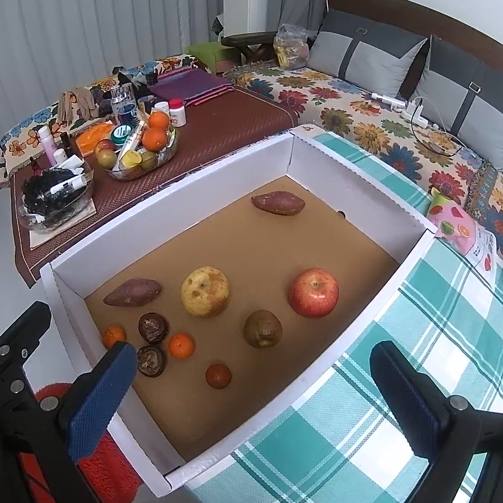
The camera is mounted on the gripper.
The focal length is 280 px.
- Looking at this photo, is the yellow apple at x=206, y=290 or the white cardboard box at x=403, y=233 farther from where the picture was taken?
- The white cardboard box
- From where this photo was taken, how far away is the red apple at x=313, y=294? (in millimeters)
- About 344 millimeters
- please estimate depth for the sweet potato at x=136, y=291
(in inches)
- About 14.0 inches
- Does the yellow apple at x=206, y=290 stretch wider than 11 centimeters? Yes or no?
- No
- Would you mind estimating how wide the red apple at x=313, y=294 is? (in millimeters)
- About 66 millimeters
